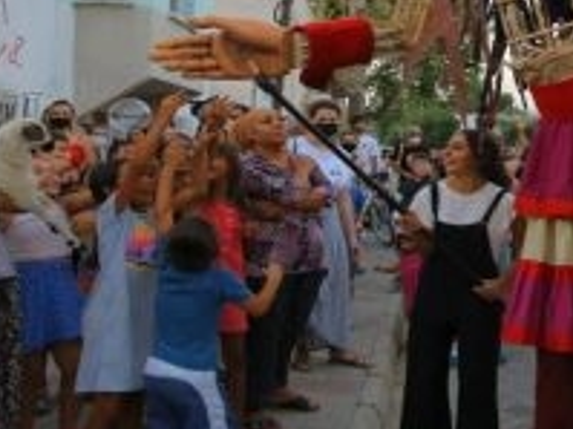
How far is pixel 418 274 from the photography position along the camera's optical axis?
435 cm

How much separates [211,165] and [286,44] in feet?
4.11

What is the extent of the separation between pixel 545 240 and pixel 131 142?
2.11 m

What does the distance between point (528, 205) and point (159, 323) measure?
59.9 inches

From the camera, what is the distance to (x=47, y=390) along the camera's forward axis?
5.46 m

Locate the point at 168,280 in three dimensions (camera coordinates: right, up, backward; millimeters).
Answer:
(-388, -218, -3456)

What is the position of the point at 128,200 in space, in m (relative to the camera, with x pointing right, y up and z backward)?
(-0.59, 0.07, -3.83)

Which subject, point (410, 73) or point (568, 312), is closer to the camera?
point (568, 312)

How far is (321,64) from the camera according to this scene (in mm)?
2722

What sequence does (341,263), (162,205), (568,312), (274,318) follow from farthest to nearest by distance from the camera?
1. (341,263)
2. (274,318)
3. (162,205)
4. (568,312)

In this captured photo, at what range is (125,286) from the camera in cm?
370

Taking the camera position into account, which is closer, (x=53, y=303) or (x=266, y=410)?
(x=53, y=303)

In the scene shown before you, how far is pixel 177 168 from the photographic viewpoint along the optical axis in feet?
12.3

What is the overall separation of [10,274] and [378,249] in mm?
9920

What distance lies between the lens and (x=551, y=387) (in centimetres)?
254

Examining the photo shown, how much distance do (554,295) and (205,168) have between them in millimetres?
1827

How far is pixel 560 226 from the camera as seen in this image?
7.76 ft

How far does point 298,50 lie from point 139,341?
1.40 meters

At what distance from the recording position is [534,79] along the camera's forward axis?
94.3 inches

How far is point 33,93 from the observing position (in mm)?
11661

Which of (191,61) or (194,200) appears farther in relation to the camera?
(194,200)

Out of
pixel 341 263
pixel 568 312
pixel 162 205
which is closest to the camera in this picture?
pixel 568 312

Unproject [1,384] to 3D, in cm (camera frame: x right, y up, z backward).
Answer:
(-100, -60, -379)
